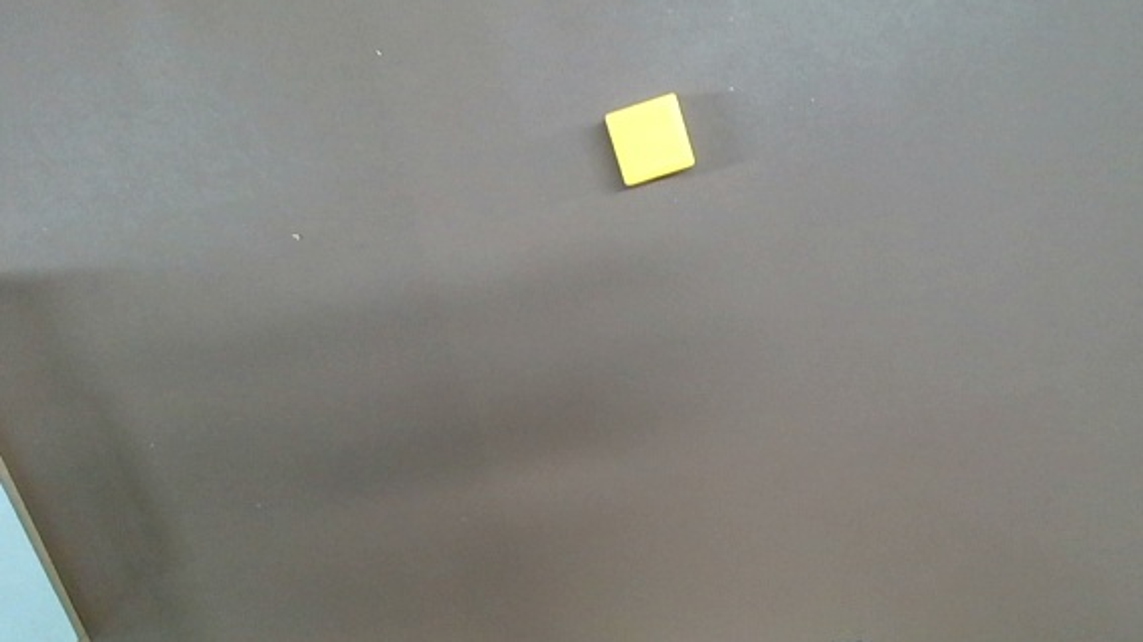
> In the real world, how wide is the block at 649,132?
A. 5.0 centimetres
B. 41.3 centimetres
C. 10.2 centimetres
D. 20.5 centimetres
A. 5.0 centimetres
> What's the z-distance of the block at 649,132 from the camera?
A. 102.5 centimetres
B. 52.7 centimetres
B. 52.7 centimetres
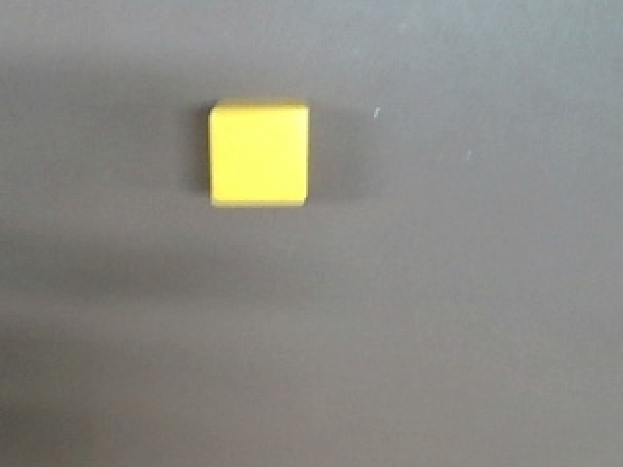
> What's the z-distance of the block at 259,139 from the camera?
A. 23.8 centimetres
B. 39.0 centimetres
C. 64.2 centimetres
B. 39.0 centimetres
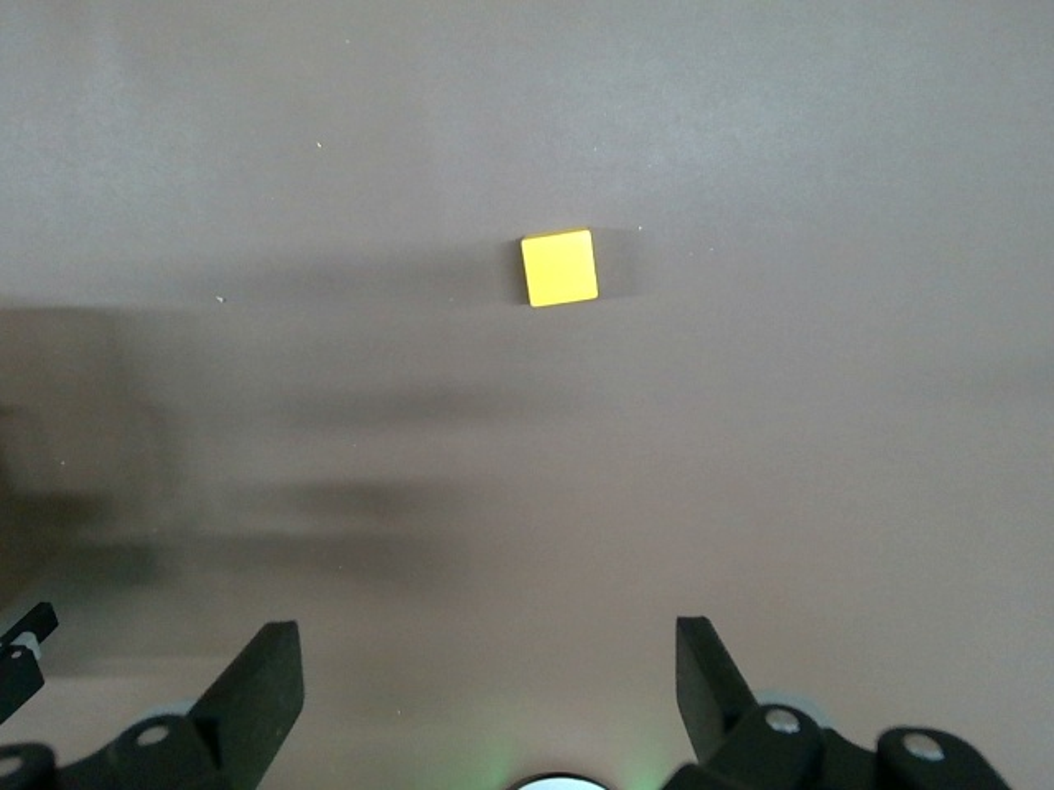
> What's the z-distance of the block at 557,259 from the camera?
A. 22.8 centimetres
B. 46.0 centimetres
B. 46.0 centimetres
